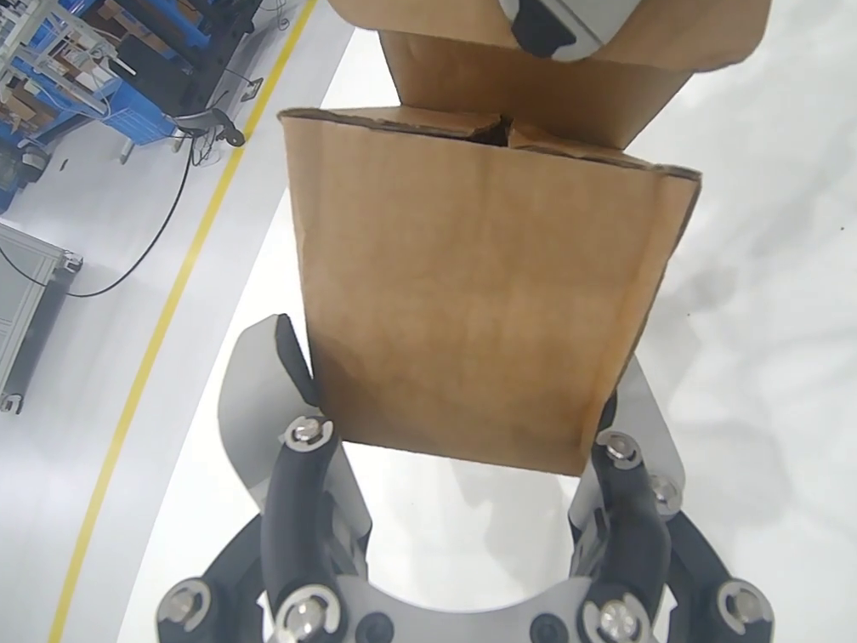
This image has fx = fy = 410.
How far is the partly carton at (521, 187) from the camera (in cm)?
8.5
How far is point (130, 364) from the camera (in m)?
1.660
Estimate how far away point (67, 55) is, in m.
2.126
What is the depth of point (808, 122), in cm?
18.8
